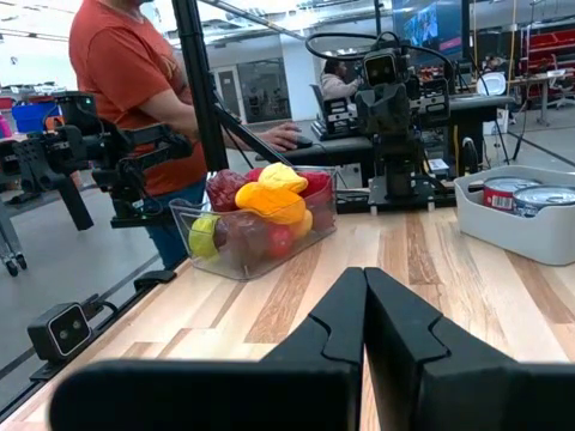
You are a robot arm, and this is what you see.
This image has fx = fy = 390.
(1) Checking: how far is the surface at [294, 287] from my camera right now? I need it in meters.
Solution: Maybe 0.516 meters.
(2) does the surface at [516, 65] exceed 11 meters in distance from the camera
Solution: No.
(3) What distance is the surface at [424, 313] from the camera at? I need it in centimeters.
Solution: Close to 7.4 centimeters.
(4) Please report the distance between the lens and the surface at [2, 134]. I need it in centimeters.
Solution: It's roughly 322.1 centimeters from the lens.
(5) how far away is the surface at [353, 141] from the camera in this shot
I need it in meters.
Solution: Approximately 1.185 meters.
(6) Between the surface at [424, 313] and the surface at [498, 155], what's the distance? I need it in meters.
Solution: The distance is about 4.445 meters.
